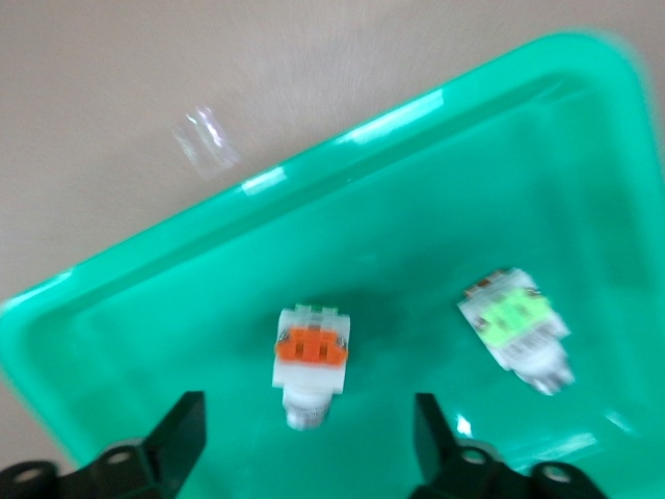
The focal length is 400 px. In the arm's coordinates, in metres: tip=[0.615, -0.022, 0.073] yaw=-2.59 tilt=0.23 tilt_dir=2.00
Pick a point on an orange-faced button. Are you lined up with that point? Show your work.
Orange-faced button: pixel (310, 361)
Going straight down, the gripper lands at: (316, 359)
Offset right in the image ≈ -0.003 m
Offset up in the image ≈ -0.002 m
Image right, in the arm's axes = (cos(yaw), sin(yaw)) = (cos(-2.59), sin(-2.59)) = (-0.852, -0.524)
Image up, in the arm's axes = (-sin(yaw), cos(yaw)) = (0.524, -0.852)
Move = offset right · image right + offset up · image up = -0.003 · (-0.852, -0.524) + (-0.002) · (0.524, -0.852) = (0.002, 0.003) m
Goal = tip + move = (0.615, -0.022) + (0.002, 0.003) = (0.617, -0.019) m
Length of the move = √(0.002² + 0.003²) = 0.004 m
Lined up (within 0.02 m)? 0.004 < 0.02, so yes
